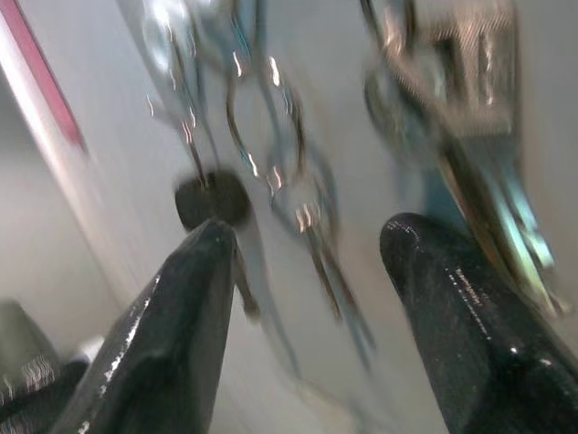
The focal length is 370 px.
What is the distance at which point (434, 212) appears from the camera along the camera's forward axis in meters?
0.086

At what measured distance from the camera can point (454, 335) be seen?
2.78 inches

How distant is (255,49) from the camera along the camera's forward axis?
0.383ft

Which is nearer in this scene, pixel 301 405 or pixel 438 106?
pixel 438 106

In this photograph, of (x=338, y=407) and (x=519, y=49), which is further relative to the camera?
(x=338, y=407)

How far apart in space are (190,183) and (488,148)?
0.415ft

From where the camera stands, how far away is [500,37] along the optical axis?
0.205 ft

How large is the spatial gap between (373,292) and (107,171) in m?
0.456

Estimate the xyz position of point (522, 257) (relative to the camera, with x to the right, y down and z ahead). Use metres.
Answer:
(0.045, 0.008, 0.071)

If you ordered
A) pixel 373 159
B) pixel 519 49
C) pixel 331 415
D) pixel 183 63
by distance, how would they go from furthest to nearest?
pixel 331 415, pixel 183 63, pixel 373 159, pixel 519 49

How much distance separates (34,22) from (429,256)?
53.8 cm

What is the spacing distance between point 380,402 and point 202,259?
0.109 m

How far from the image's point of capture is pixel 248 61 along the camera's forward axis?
0.399 feet

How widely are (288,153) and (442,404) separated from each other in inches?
3.28

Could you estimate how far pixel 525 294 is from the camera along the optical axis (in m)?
0.072

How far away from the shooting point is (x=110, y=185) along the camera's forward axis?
0.501m

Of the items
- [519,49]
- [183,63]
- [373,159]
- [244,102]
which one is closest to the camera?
[519,49]

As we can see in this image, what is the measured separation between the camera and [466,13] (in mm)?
65

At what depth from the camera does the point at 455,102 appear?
2.82 inches

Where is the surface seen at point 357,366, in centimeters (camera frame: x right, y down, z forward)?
(2.7, 6.0, 15.0)

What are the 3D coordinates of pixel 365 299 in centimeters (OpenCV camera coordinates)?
(2.6, 2.7, 12.5)
